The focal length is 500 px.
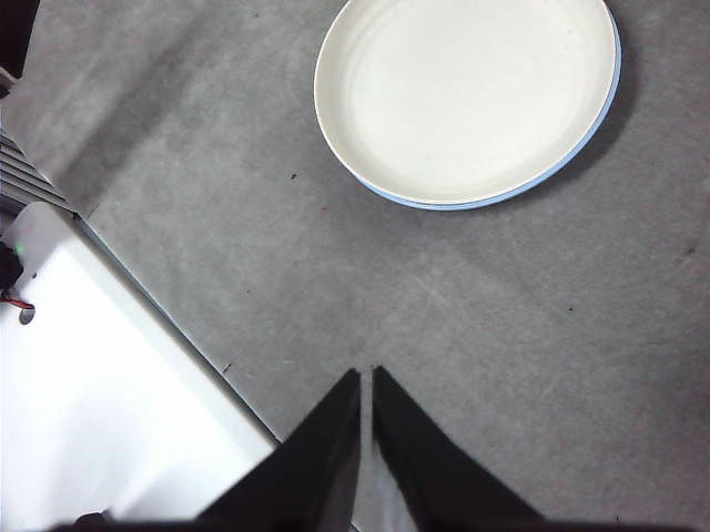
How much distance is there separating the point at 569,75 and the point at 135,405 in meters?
0.394

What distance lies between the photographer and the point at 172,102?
475 mm

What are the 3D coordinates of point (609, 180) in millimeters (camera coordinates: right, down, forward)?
(153, -53, 314)

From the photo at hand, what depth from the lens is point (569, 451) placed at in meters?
0.282

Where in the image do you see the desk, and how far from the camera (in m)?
(466,323), 0.322 m

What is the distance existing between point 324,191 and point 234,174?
0.088m

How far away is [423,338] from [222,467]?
16.6 centimetres

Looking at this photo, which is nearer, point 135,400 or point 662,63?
point 662,63

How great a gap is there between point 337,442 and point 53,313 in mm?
453

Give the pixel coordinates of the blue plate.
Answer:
(604,104)

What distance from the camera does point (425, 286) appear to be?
0.339m

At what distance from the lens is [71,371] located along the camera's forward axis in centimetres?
42.1

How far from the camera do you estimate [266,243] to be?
395 millimetres

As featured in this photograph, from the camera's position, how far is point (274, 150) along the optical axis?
41.8 centimetres

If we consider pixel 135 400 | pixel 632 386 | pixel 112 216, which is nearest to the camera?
pixel 632 386

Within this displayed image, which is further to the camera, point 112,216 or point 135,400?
point 112,216

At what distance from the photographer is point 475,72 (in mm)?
363

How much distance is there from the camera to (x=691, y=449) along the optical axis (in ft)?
0.863

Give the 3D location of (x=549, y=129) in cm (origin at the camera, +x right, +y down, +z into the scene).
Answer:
(12.2, -8.9, 33.0)
